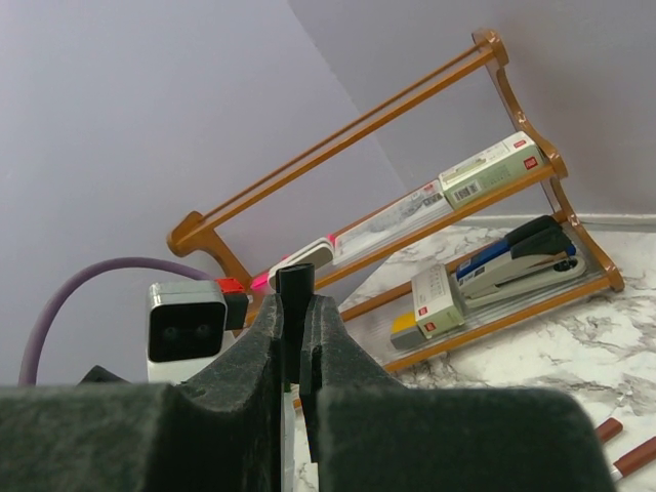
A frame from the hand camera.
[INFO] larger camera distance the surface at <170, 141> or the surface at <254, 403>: surface at <170, 141>
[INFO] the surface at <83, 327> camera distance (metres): 0.695
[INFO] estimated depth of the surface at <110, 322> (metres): 0.712
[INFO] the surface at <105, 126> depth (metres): 0.693
